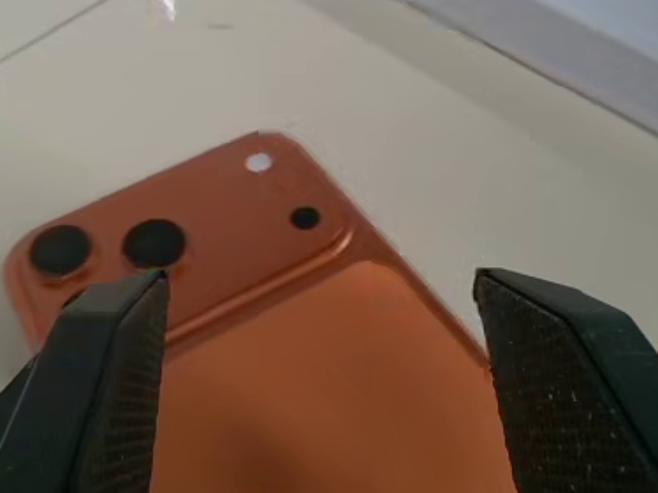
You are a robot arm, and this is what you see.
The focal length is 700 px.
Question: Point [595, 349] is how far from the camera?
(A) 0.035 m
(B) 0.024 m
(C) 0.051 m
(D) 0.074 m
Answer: D

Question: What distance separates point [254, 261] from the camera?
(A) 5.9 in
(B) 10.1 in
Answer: A

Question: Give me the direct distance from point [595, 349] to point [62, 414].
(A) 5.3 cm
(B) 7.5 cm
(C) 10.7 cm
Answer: A

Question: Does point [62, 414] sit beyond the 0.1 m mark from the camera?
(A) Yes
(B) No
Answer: B

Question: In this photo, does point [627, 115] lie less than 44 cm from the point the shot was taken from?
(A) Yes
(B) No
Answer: A

